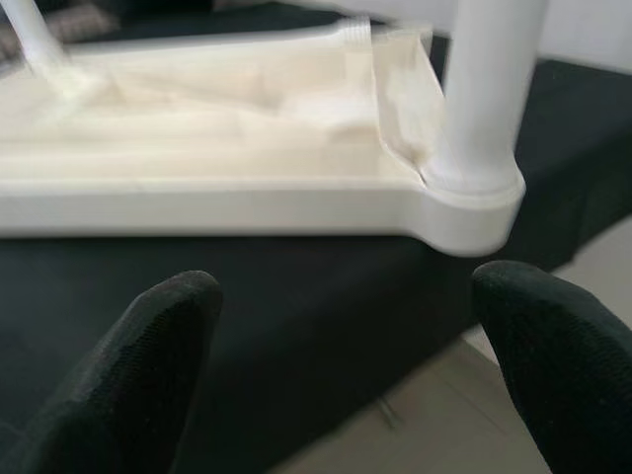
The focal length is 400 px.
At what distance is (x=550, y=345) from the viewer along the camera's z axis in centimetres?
7.2

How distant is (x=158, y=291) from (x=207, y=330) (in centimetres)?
1.5

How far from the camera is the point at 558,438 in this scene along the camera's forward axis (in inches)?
2.77

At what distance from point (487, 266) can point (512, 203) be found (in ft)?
0.405

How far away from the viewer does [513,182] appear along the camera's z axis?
0.677 ft

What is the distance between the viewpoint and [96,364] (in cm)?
6.2

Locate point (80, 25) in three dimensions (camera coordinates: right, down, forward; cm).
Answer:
(-55.1, -49.2, 92.5)

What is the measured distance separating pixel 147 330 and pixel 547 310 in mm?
73

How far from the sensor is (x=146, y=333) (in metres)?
0.070

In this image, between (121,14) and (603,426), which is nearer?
(603,426)

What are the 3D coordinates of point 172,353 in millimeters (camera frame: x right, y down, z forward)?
(-27, 22, 75)

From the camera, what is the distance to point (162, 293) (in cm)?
8.1

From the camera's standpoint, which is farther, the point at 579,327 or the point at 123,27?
the point at 123,27

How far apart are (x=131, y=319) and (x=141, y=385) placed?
1.3cm

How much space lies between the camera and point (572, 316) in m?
0.070

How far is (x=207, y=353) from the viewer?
9.1cm

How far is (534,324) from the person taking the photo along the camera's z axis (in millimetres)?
77

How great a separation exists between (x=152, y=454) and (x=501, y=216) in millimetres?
194

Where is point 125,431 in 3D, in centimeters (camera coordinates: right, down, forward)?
(-2.9, 2.9, 6.0)
